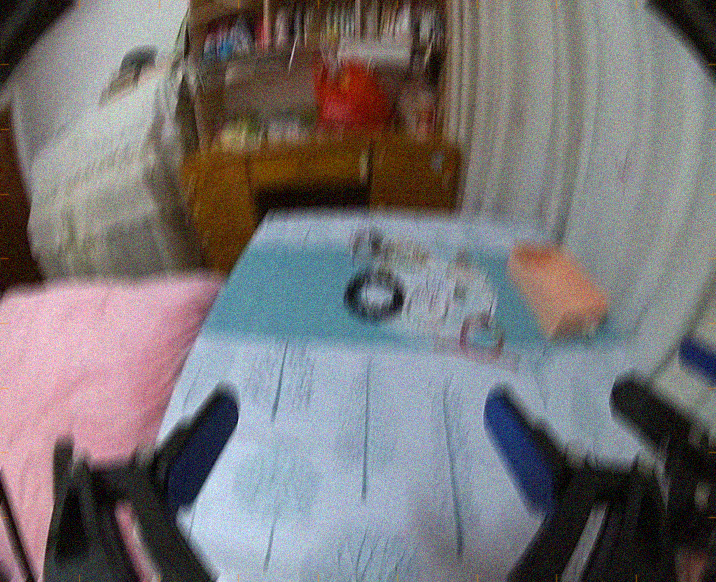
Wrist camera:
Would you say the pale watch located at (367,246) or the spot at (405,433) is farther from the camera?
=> pale watch located at (367,246)
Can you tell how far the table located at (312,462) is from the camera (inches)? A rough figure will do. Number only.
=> 10
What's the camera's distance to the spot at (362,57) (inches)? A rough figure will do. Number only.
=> 37
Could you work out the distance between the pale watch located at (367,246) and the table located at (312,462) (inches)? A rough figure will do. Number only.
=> 15
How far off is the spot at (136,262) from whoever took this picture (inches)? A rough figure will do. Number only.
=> 48
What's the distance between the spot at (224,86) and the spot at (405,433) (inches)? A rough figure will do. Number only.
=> 71
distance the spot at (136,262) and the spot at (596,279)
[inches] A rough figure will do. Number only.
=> 71
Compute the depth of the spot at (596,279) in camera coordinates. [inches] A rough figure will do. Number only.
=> 17
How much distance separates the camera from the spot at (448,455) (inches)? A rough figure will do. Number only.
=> 10
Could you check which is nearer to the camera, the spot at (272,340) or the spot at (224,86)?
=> spot at (272,340)
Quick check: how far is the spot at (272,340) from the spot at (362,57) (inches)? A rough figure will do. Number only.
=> 48
